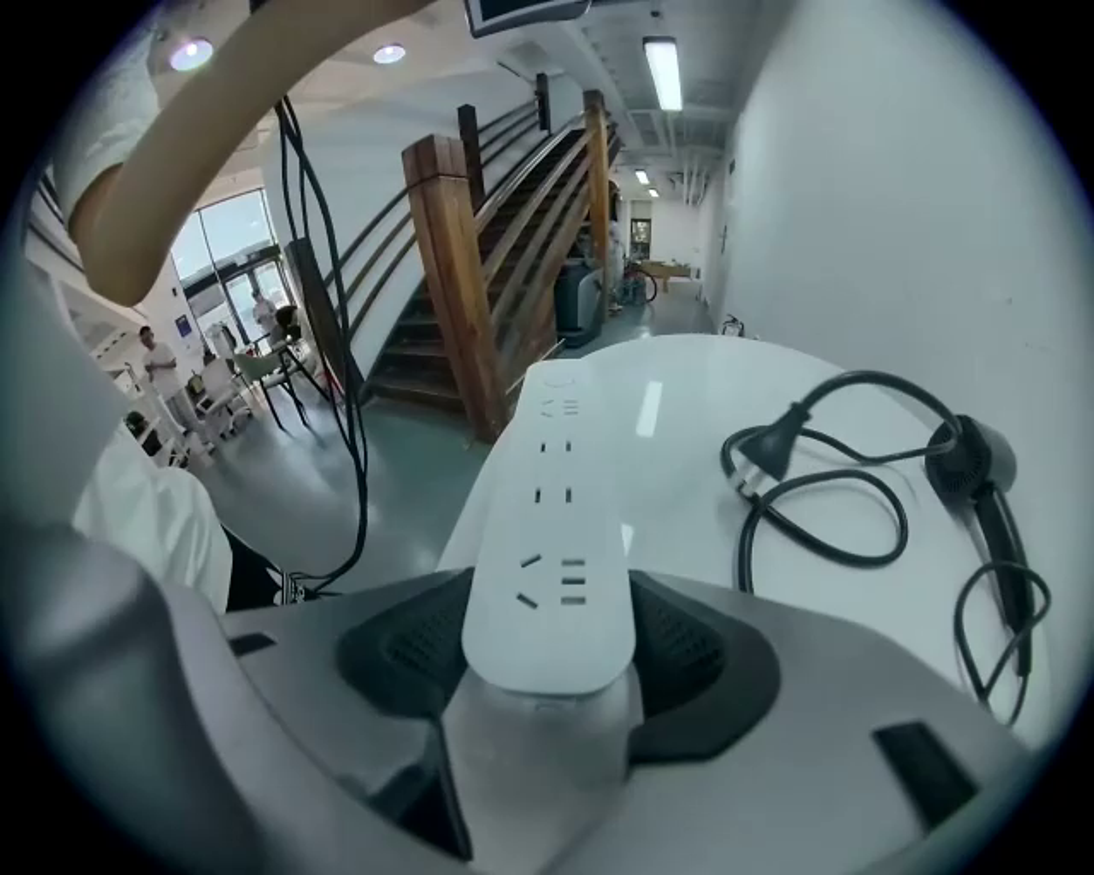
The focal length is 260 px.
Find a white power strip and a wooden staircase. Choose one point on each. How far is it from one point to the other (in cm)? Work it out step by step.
White power strip: pixel (556, 513), depth ≈ 10.3 cm
Wooden staircase: pixel (462, 257), depth ≈ 76.2 cm
Offset in the image plane ≈ 75.0 cm
Depth offset = 76.2 - 10.3 = 65.9 cm
Distance = √(offset in the image plane² + depth offset²) = √(75.0² + 65.9²) = 99.8 cm
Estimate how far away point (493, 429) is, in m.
1.250
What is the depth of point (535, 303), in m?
1.597
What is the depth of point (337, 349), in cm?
144.0
